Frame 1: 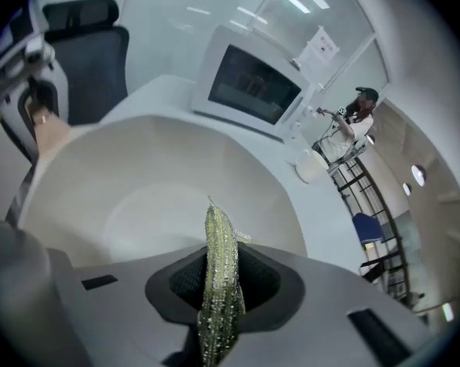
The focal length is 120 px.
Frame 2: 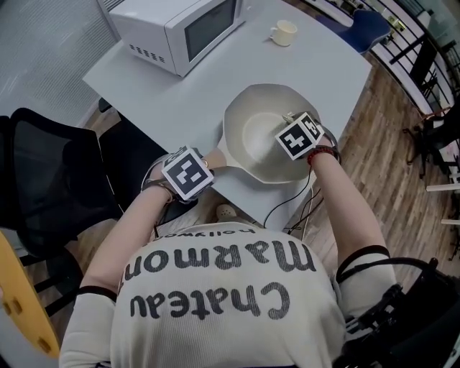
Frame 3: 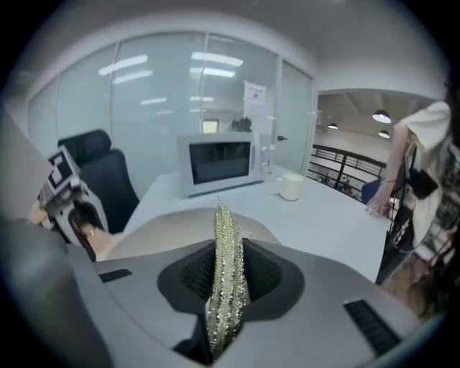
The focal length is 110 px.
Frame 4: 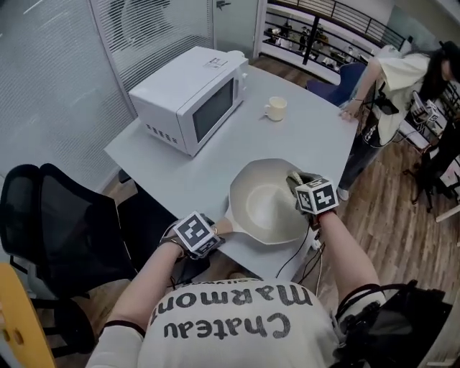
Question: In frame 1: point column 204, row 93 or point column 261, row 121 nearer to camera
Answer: point column 204, row 93

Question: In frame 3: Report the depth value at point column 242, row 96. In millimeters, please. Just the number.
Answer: 1156

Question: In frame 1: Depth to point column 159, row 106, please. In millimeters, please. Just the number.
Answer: 283

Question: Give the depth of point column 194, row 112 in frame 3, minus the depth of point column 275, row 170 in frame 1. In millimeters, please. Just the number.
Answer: 718

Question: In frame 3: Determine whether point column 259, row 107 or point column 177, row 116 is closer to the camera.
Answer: point column 177, row 116

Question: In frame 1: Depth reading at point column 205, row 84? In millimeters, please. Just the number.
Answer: 270

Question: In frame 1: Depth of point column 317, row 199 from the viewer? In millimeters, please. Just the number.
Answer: 357

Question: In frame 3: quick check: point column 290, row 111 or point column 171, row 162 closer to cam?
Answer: point column 171, row 162

